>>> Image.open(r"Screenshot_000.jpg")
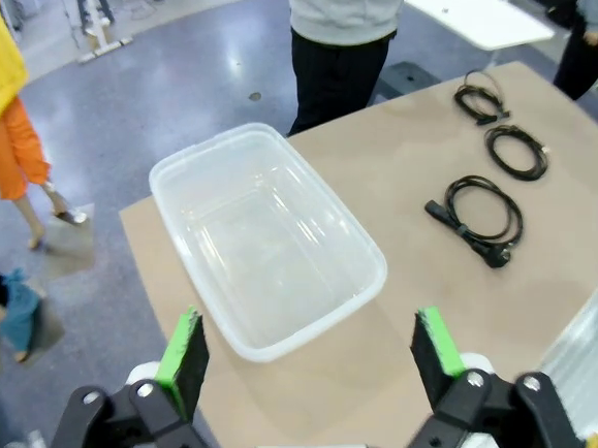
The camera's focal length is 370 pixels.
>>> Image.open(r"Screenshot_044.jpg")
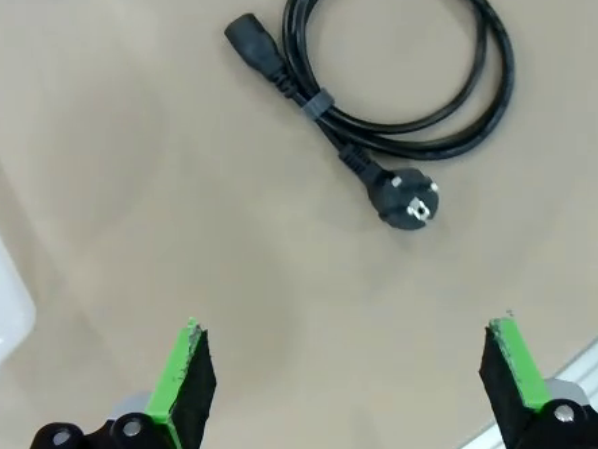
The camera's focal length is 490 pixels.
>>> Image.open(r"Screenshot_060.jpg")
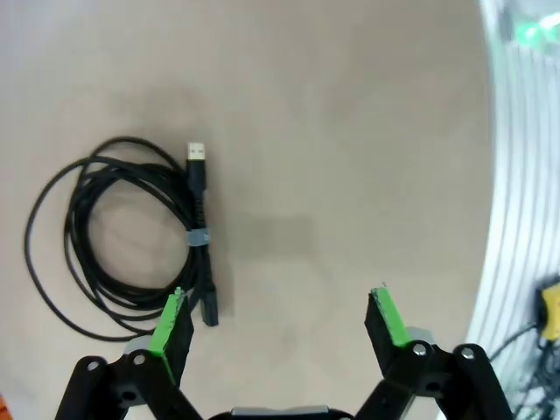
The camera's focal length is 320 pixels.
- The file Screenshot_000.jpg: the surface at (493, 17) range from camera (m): 1.18
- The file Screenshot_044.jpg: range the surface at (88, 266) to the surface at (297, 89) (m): 0.18
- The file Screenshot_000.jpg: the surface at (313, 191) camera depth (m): 0.52
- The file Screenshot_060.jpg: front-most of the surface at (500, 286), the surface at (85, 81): surface at (85, 81)
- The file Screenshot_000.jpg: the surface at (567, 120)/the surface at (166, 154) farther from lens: surface at (166, 154)
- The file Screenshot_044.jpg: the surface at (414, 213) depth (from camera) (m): 0.28
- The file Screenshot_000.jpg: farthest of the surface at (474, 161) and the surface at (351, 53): surface at (351, 53)
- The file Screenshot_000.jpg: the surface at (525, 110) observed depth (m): 0.81
